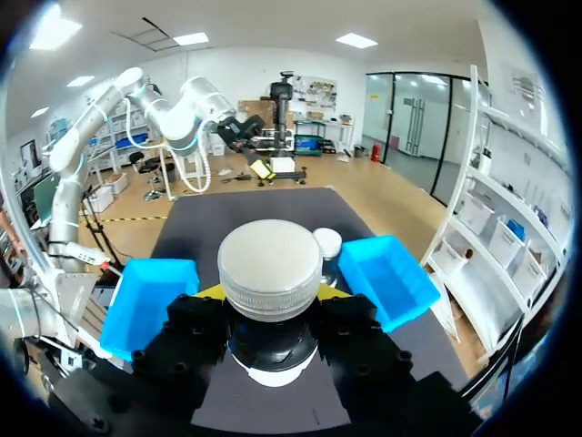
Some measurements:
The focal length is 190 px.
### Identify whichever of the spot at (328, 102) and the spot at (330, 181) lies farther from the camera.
Out of the spot at (328, 102) and the spot at (330, 181), the one further from the camera is the spot at (328, 102).

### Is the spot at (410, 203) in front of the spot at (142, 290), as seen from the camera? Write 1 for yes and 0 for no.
0

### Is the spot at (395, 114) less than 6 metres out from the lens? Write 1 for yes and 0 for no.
1

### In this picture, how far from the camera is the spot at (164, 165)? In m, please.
From the lens, the spot at (164, 165) is about 2.03 metres away.

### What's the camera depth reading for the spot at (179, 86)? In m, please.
Measured from the camera, the spot at (179, 86) is 3.19 metres away.

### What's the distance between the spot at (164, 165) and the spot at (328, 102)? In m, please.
The straight-line distance between the spot at (164, 165) and the spot at (328, 102) is 4.08 metres.

